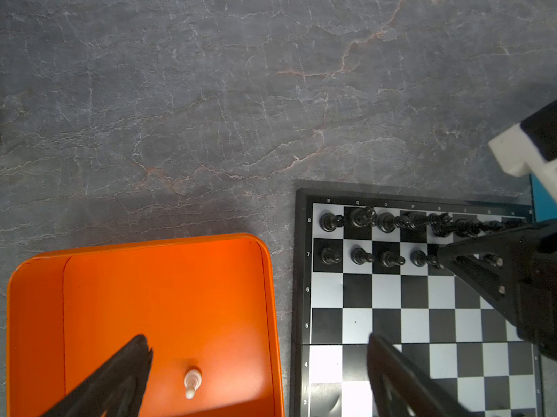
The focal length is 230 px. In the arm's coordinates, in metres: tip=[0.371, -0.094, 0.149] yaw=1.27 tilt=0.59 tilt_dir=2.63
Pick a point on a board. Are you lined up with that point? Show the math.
Board: at (411, 303)
Going straight down, the gripper lands at: (237, 283)
Error right in the image ≈ 0.178 m
Error up in the image ≈ -0.022 m
Image right, in the arm's axes = (cos(yaw), sin(yaw)) = (cos(1.27), sin(1.27)) = (0.296, 0.955)
Image up, in the arm's axes = (-sin(yaw), cos(yaw)) = (-0.955, 0.296)
Move = error right × image right + error up × image up = 0.178 × (0.296, 0.955) + (-0.022) × (-0.955, 0.296) = (0.074, 0.163) m
Target = tip + move = (0.371, -0.094) + (0.074, 0.163) = (0.445, 0.069) m
Length of the move = √(0.074² + 0.163²) = 0.179 m
Lined up (within 0.02 m)? 0.179 ≥ 0.02, so no
